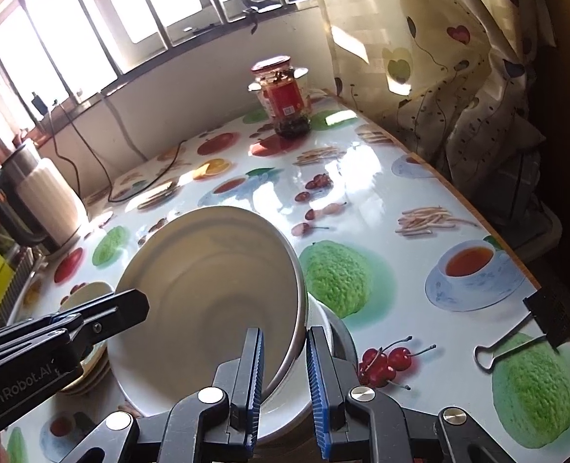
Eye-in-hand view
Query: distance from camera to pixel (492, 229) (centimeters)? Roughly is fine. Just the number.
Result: 24
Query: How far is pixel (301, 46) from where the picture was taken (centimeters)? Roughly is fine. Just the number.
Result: 62
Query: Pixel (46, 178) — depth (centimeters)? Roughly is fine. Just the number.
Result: 45
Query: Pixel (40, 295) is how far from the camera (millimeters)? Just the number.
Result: 424
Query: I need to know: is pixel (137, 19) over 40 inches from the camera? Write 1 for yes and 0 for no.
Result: 0
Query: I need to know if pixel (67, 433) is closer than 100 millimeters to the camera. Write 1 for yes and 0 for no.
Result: 0
